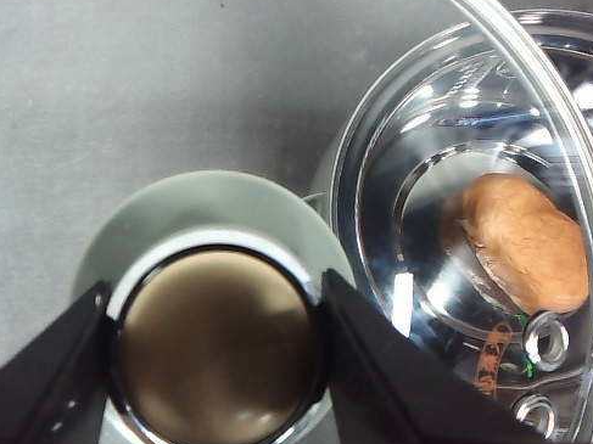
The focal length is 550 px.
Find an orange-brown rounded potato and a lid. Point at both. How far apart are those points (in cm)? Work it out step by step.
Orange-brown rounded potato: at (530, 248), depth ~ 32.4 cm
Lid: at (149, 39), depth ~ 50.1 cm
Offset across the image ~ 29.4 cm
Depth offset = 50.1 - 32.4 = 17.7 cm
Straight-line distance = sqrt(offset across the image**2 + depth offset**2) = sqrt(29.4**2 + 17.7**2) = 34.3 cm
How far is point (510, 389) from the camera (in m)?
0.335
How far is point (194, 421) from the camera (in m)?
0.080
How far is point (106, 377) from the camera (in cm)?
8.8
